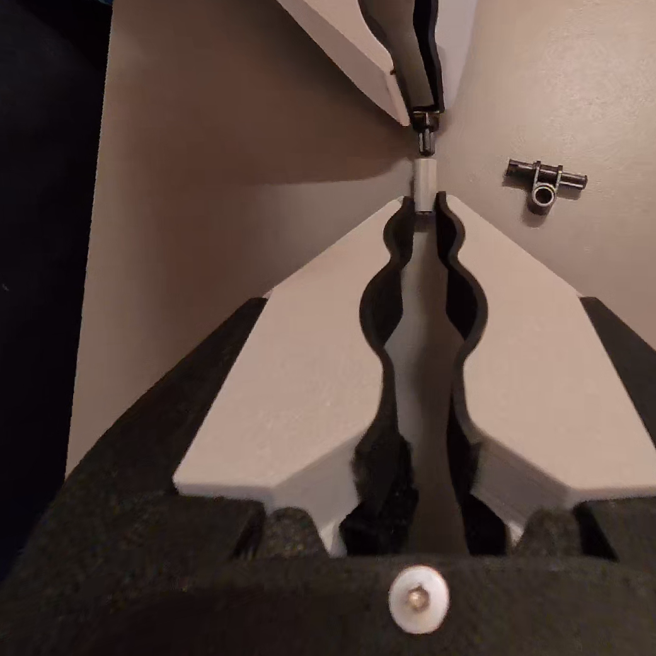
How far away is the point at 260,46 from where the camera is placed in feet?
0.555

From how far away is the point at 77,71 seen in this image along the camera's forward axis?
18.5 cm

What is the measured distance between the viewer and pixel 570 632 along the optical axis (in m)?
0.049

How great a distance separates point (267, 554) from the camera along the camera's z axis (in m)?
0.065

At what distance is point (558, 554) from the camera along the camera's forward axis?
0.057 m

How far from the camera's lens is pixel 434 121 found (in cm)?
14.2

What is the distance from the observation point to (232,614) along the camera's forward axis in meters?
0.056

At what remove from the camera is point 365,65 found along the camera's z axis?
123mm
